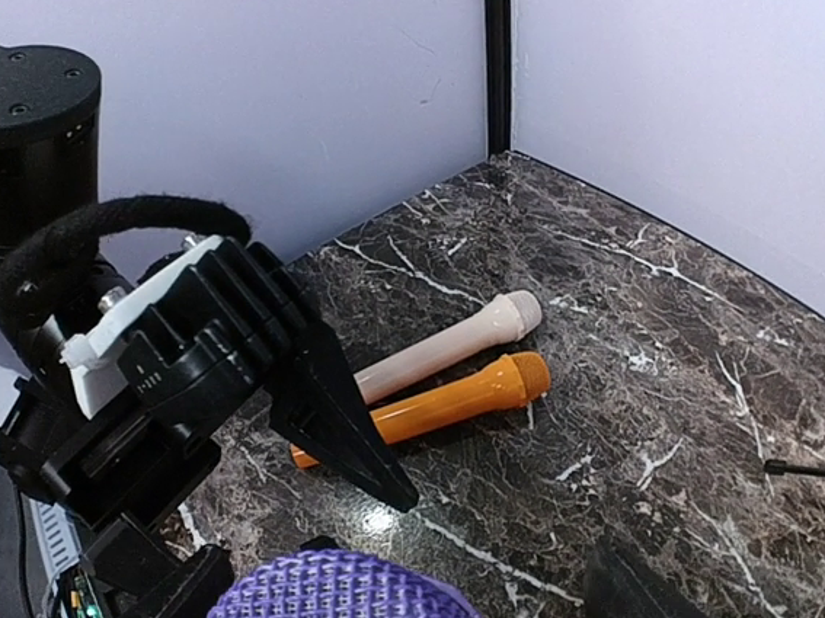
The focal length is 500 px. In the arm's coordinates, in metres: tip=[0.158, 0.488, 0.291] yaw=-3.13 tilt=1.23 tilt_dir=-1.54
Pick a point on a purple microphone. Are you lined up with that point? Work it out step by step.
Purple microphone: pixel (331, 608)
Spot straight below the gripper: below the image
Gap right in the image ≈ -0.009 m
Gap up in the image ≈ -0.015 m, after correcting for the viewing angle (in raw pixels, the point is above the landing spot)
Image right, in the arm's axes = (cos(yaw), sin(yaw)) = (cos(-3.13), sin(-3.13)) = (-1.000, -0.012)
Image up, in the arm's axes = (-sin(yaw), cos(yaw)) = (0.012, -1.000)
Move = gap right × image right + gap up × image up = -0.009 × (-1.000, -0.012) + (-0.015) × (0.012, -1.000) = (0.009, 0.015) m
New position = tip + move = (0.158, 0.488) + (0.009, 0.015) = (0.167, 0.503) m
Length of the move = √(0.009² + 0.015²) = 0.017 m
Lined up (within 0.02 m)? 0.017 < 0.02, so yes
